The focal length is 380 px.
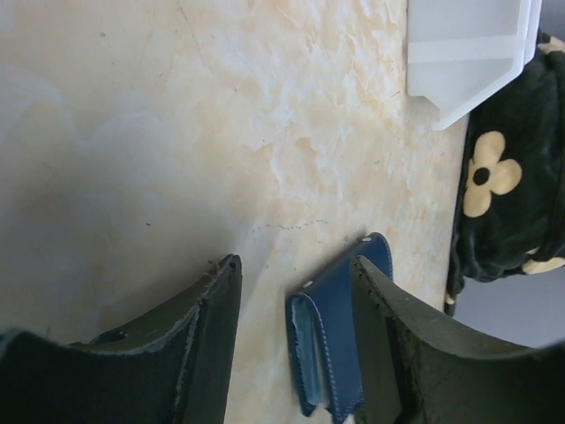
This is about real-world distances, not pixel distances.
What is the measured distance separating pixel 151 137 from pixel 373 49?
175 mm

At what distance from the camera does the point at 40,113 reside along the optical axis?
0.291 ft

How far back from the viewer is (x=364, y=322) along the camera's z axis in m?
0.114

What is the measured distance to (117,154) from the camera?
0.347 ft

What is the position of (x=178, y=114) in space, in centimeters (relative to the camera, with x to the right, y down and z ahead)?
(-3.2, -3.1, 12.1)

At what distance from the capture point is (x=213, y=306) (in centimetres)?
9.7

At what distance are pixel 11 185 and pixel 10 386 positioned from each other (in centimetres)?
6.6

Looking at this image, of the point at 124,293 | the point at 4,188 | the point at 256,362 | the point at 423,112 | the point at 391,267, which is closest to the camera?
the point at 4,188

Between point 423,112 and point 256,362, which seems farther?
point 423,112

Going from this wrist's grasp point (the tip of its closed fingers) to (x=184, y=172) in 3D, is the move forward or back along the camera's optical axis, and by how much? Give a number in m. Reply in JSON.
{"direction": "back", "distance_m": 0.023}

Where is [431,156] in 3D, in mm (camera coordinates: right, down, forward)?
(158, -58, 399)

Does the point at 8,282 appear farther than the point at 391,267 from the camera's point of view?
No

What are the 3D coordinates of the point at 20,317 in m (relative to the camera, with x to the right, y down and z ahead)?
(-0.062, 0.025, 0.092)

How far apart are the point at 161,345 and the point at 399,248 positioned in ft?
1.024

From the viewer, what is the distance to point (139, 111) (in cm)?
10.9

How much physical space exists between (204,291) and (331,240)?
0.443ft

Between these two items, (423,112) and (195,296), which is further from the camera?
(423,112)

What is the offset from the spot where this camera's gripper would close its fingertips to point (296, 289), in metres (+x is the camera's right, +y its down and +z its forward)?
(0.003, 0.021, 0.051)

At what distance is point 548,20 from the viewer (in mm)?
593

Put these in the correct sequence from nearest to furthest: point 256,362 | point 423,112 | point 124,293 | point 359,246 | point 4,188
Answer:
point 4,188 → point 124,293 → point 256,362 → point 359,246 → point 423,112

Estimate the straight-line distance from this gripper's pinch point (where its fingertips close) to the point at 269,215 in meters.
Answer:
0.030

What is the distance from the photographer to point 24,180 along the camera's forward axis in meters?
0.088

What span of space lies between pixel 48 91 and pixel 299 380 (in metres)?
0.176

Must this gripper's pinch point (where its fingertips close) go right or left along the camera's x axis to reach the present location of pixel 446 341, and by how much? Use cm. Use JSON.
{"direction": "right", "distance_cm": 2.5}

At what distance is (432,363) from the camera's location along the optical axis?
5.8cm

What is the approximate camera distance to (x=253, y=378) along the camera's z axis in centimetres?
18.0

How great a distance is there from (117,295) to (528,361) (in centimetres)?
10.4
